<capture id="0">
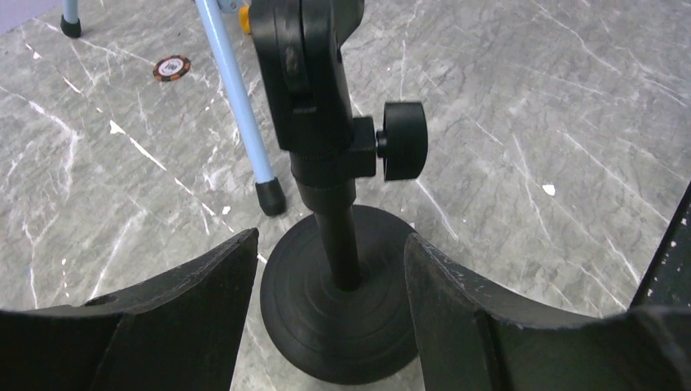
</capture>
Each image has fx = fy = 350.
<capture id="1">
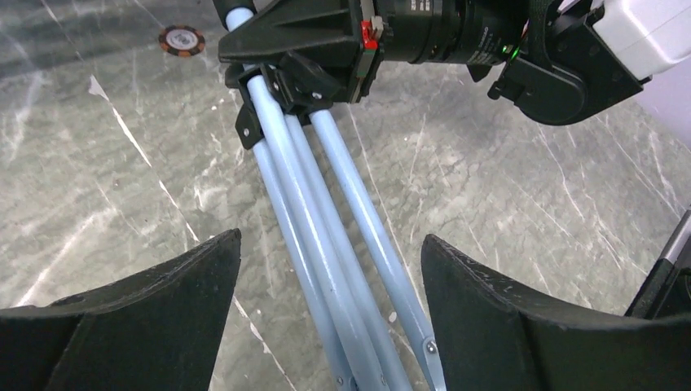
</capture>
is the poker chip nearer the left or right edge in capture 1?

left

